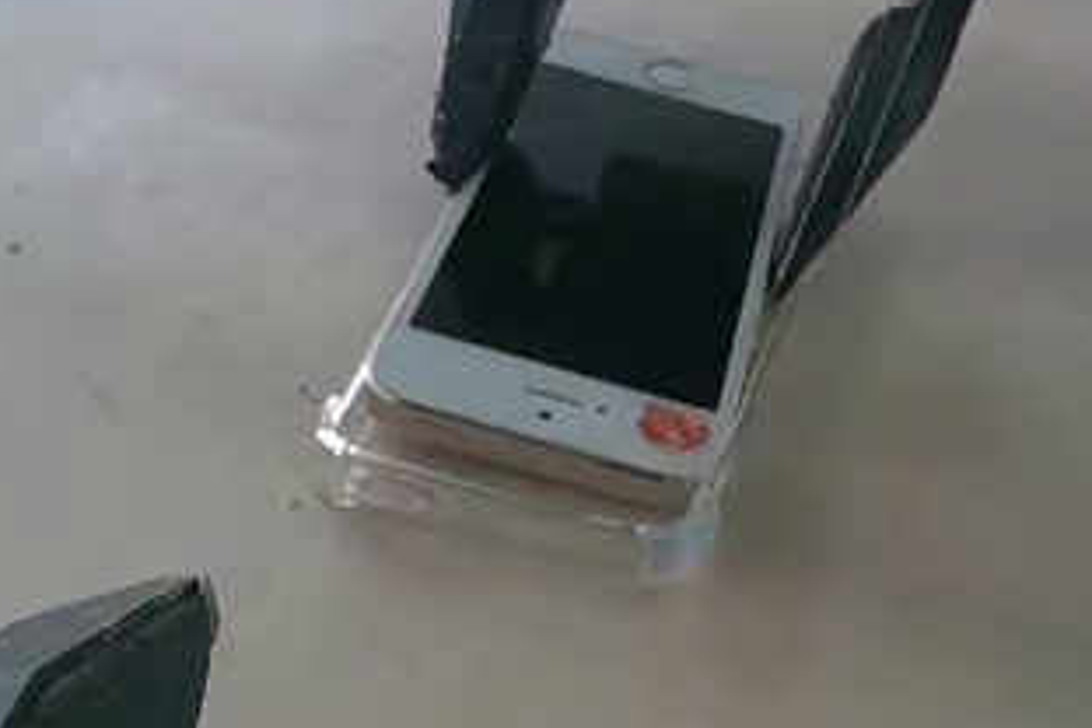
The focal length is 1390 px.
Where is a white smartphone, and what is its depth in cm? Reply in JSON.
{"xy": [579, 313], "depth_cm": 22.1}
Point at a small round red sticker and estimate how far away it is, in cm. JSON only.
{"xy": [680, 432], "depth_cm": 20.5}
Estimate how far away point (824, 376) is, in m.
0.231
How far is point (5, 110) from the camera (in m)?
0.261
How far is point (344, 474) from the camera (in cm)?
19.9
